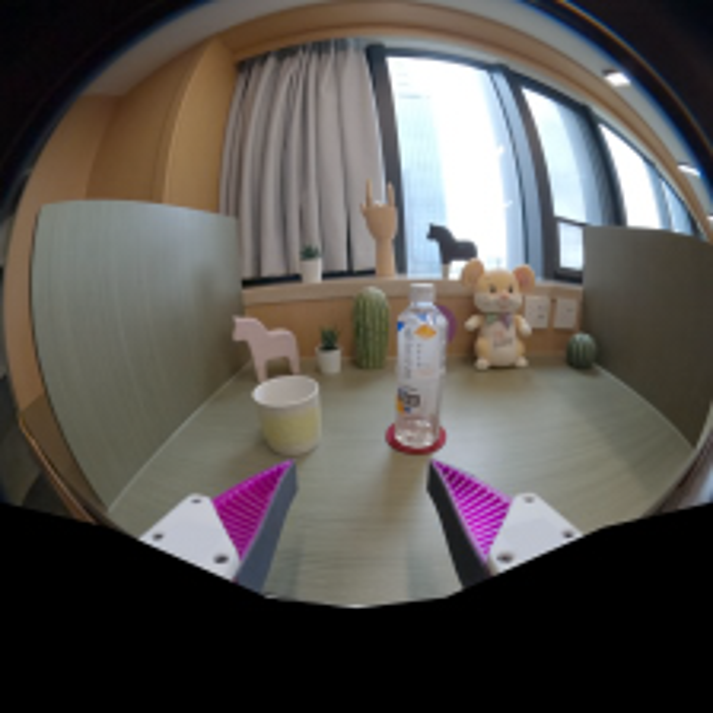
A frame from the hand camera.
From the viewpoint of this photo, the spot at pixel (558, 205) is 100.9 cm away.
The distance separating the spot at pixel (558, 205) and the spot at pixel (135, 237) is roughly 170.6 cm.
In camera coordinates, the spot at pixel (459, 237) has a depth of 116.7 cm.
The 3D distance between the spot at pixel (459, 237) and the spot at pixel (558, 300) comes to 67.6 cm.
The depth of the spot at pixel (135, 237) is 28.7 cm.
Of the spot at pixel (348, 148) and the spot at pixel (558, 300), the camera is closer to the spot at pixel (558, 300).
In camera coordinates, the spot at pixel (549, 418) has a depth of 38.9 cm.
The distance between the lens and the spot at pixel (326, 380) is 61.5 cm.
